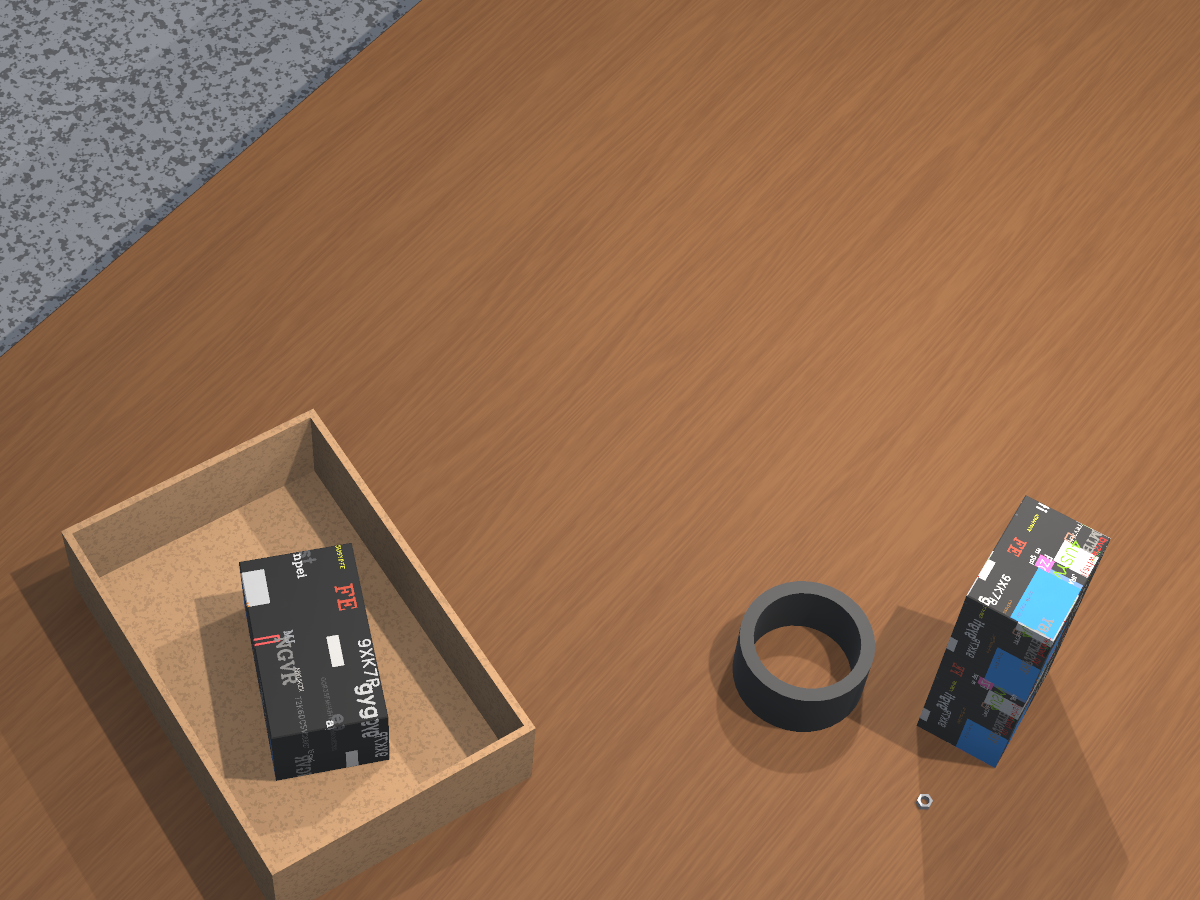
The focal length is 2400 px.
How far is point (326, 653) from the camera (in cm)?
163.5
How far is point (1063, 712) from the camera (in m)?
1.72
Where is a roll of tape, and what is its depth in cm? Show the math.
Pixel: (821, 617)
Opposite edges: (778, 727), (826, 585)
Span in pixels = √((826 - 778)² + (727 - 585)²) = 150 px
Physical span ≈ 10.7 cm
Depth = focal length · physical span / span in pixels = 2400 · 10.7 / 150 = 171.2 cm
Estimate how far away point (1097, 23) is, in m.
2.09
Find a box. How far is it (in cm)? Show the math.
Pixel: (315, 661)
Opposite edges: (296, 552), (335, 769)
Span in pixels = √((335 - 296)² + (769 - 552)²) = 220 px
Physical span ≈ 15.2 cm
Depth = focal length · physical span / span in pixels = 2400 · 15.2 / 220 = 165.8 cm
